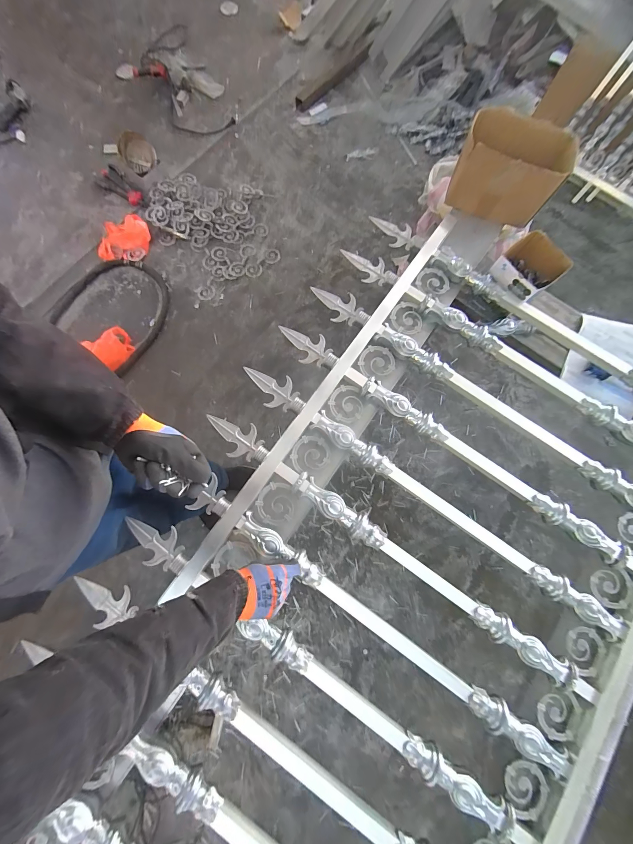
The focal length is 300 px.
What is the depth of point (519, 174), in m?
0.717
